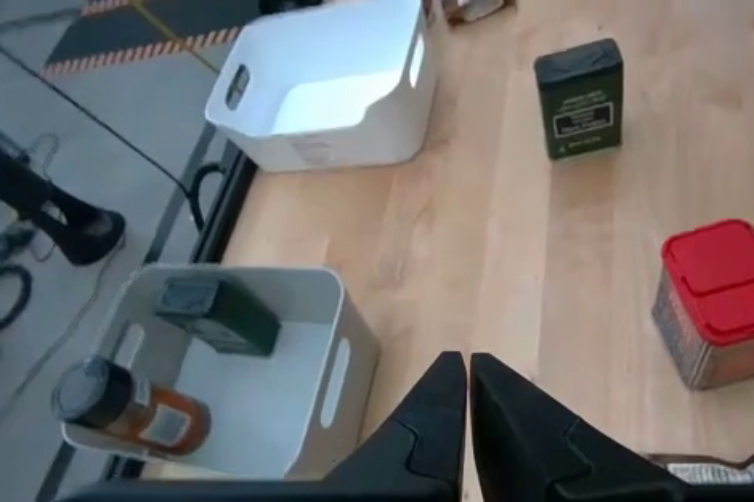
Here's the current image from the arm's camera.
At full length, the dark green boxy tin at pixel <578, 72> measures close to 0.081m.
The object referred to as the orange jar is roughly 0.109m long.
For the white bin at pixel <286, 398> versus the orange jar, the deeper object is the white bin.
